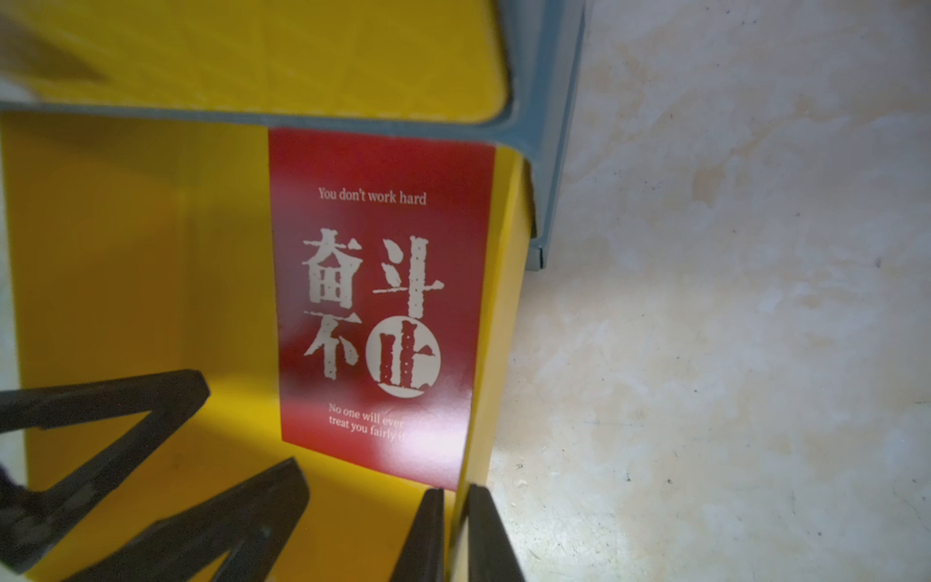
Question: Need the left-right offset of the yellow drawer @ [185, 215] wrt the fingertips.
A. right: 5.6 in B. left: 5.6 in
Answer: B

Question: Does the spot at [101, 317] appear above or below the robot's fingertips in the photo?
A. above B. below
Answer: A

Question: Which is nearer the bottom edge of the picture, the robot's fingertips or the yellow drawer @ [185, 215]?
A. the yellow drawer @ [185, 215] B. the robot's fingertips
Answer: B

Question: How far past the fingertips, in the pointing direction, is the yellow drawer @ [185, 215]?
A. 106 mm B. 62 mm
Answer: A

